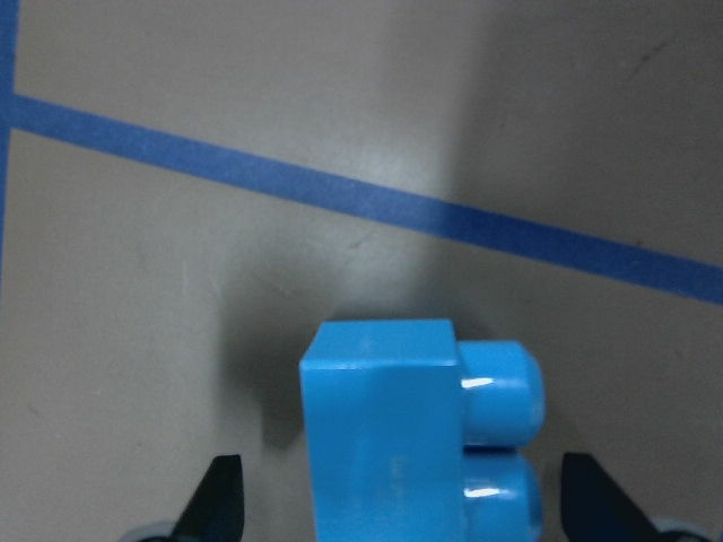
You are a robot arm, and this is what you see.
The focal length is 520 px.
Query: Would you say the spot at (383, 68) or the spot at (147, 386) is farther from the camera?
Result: the spot at (147, 386)
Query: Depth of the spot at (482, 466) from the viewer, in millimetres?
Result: 137 mm
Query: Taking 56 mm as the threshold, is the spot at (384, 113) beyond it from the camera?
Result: yes
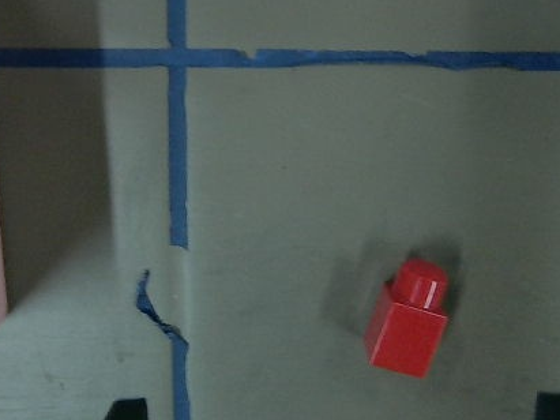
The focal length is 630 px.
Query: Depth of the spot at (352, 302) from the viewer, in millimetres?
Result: 362 mm
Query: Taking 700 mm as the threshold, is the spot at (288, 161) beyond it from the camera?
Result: no
